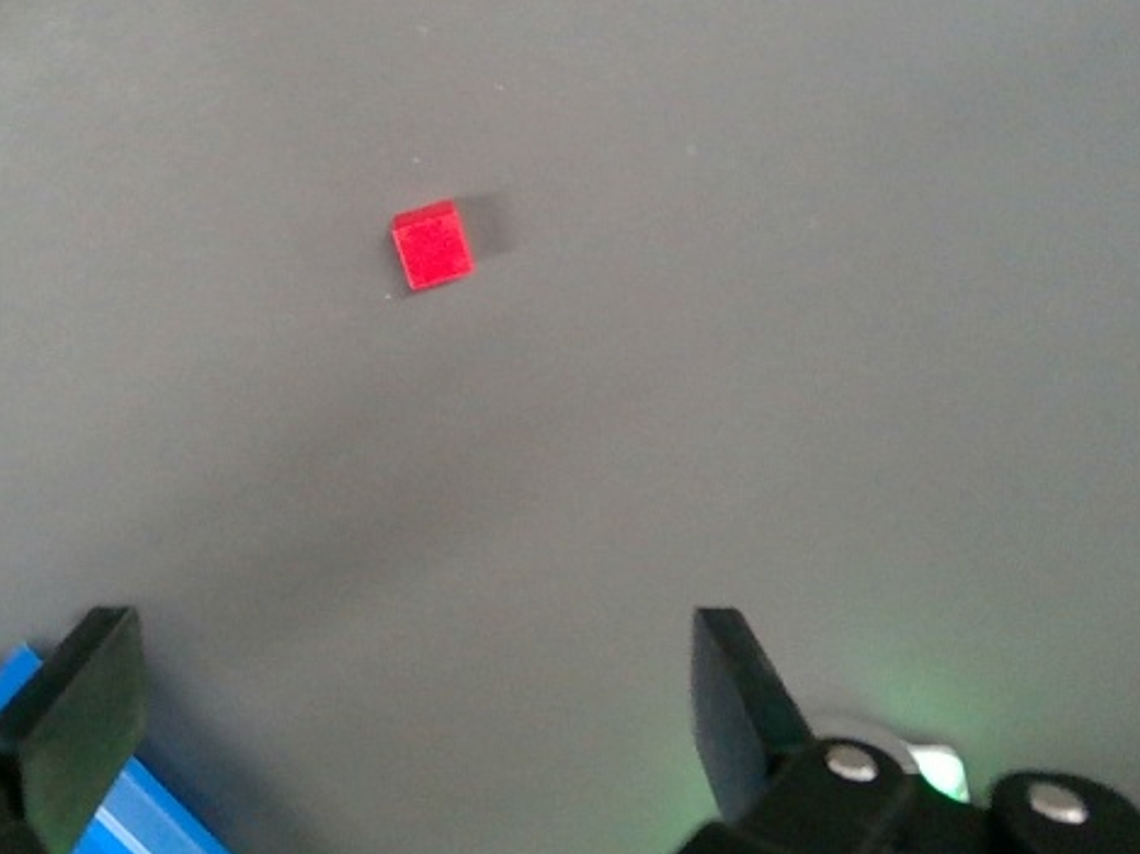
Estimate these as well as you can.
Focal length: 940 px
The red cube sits 514 millimeters from the camera.
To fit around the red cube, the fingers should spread 36 millimeters.
